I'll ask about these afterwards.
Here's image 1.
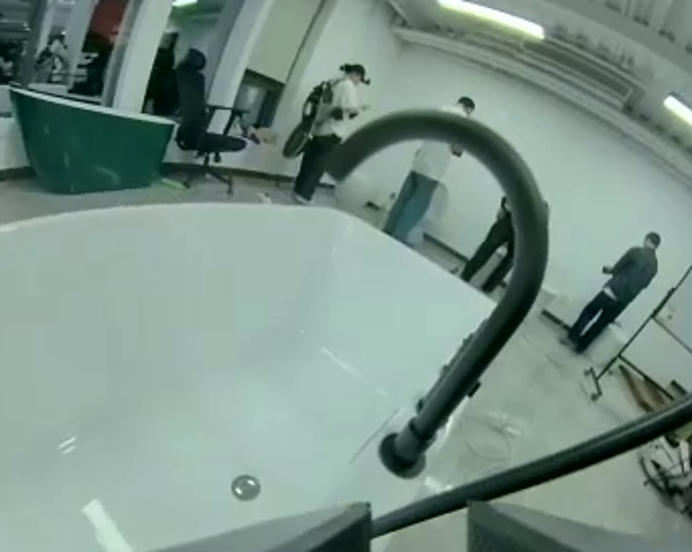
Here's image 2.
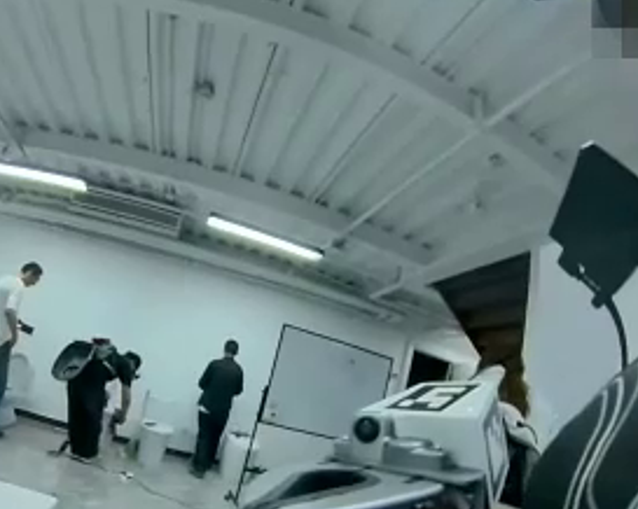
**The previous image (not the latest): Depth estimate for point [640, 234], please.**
2.43 meters.

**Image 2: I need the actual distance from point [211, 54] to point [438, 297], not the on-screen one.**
3.30 meters.

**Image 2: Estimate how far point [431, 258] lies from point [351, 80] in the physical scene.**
1.97 meters.

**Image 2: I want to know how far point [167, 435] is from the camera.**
2.89 meters.

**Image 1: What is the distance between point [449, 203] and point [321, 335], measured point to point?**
3.17 meters.

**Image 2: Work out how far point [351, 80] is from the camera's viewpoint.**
1.99 meters.

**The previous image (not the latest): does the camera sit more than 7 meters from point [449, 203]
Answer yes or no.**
No.

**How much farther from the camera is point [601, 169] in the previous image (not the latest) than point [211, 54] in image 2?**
0.73 meters.

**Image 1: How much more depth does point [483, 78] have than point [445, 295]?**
2.44 meters.

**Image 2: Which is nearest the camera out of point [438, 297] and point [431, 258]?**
Point [431, 258].

